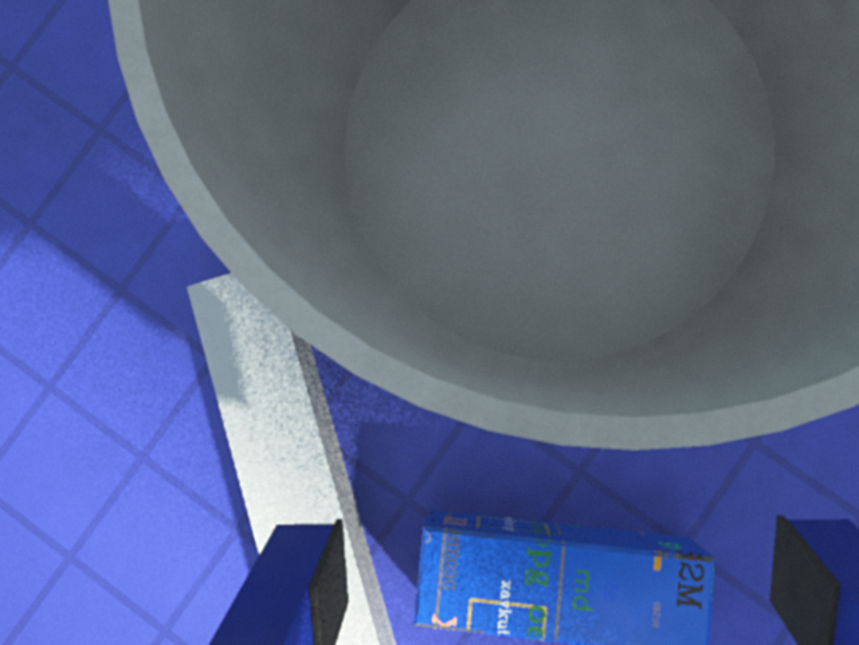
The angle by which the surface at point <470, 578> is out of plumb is 90°.
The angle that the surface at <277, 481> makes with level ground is 0°.
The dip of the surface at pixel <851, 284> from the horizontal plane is 84°.
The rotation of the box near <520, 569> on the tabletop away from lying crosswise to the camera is 6°.
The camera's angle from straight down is 7°.
